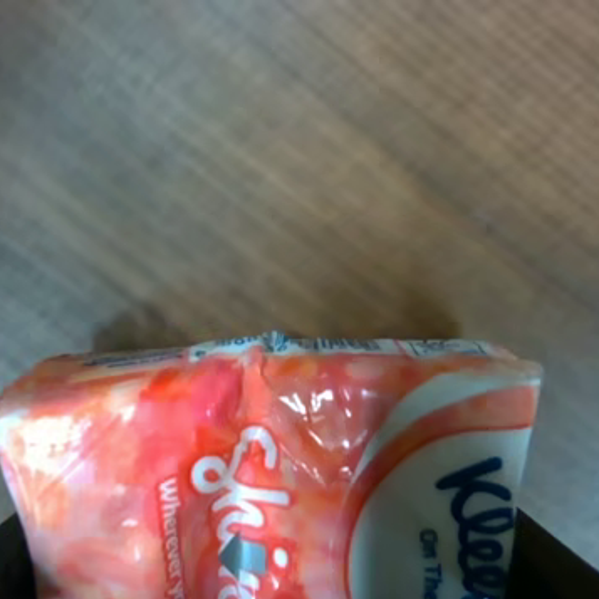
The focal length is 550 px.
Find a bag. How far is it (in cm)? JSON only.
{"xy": [277, 468], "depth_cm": 6.6}
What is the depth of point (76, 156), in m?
0.091
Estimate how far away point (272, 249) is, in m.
0.093
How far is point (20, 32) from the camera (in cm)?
8.8
